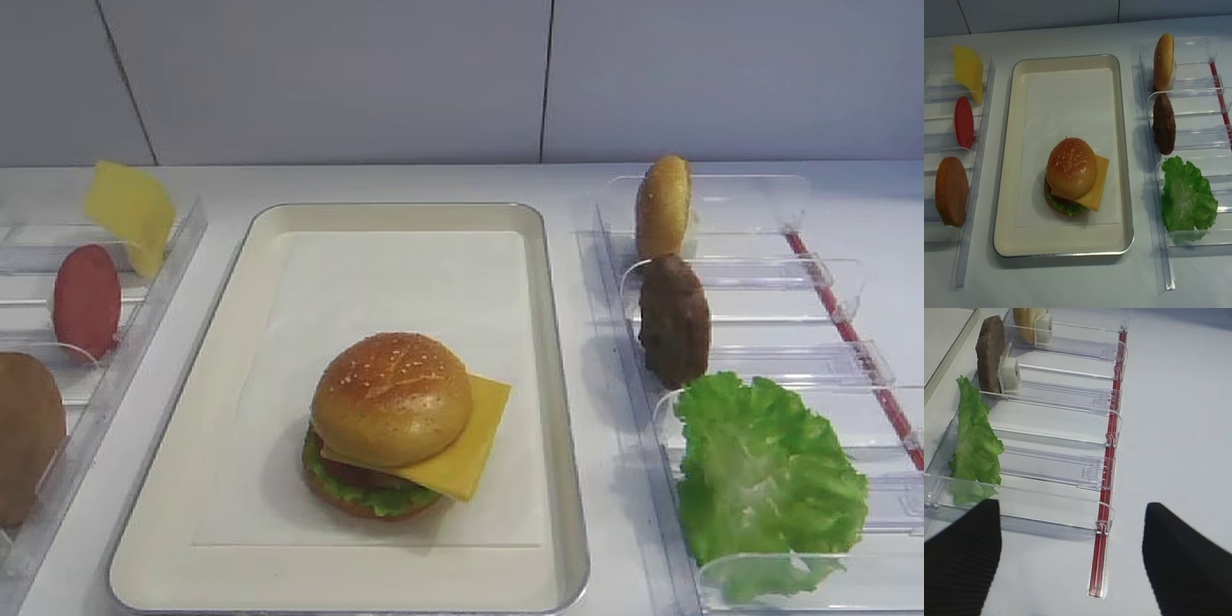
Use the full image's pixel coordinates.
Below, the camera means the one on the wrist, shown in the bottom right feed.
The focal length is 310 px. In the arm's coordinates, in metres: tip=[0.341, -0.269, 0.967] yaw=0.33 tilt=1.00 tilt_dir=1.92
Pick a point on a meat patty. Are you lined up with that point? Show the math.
Meat patty: at (990, 353)
Going straight down, the gripper lands at: (1080, 601)
Offset right in the image ≈ -0.091 m
Offset up in the image ≈ 0.222 m
Image right, in the arm's axes = (cos(yaw), sin(yaw)) = (cos(0.33), sin(0.33)) = (0.946, 0.324)
Image up, in the arm's axes = (-sin(yaw), cos(yaw)) = (-0.324, 0.946)
Move = offset right × image right + offset up × image up = -0.091 × (0.946, 0.324) + 0.222 × (-0.324, 0.946) = (-0.158, 0.181) m
New position = tip + move = (0.341, -0.269) + (-0.158, 0.181) = (0.183, -0.088) m
Length of the move = √((-0.158)² + 0.181²) = 0.240 m
Lined up (within 0.02 m)? 0.240 ≥ 0.02, so no
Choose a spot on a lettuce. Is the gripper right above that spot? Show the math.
Lettuce: at (975, 445)
Going straight down, the gripper lands at: (1080, 601)
Offset right in the image ≈ -0.087 m
Offset up in the image ≈ 0.109 m
Image right, in the arm's axes = (cos(yaw), sin(yaw)) = (cos(0.33), sin(0.33)) = (0.946, 0.324)
Image up, in the arm's axes = (-sin(yaw), cos(yaw)) = (-0.324, 0.946)
Move = offset right × image right + offset up × image up = -0.087 × (0.946, 0.324) + 0.109 × (-0.324, 0.946) = (-0.118, 0.075) m
New position = tip + move = (0.341, -0.269) + (-0.118, 0.075) = (0.223, -0.194) m
Length of the move = √((-0.118)² + 0.075²) = 0.140 m
Lined up (within 0.02 m)? 0.140 ≥ 0.02, so no
